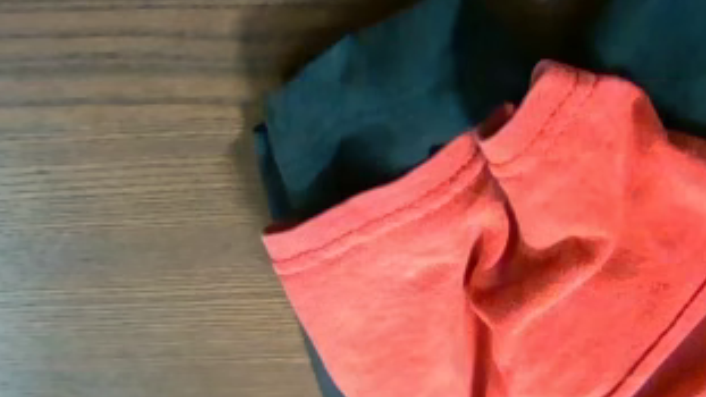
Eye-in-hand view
From the viewpoint of this photo, point 473,159 is 7.8 in away.
The range from the camera to point 387,23 is 7.4 in.
Looking through the camera, point 425,41 is about 7.3 in away.
In this image, the depth of point 532,264 is roughly 8.7 in.
The photo places point 323,191 at a depth of 8.2 in.
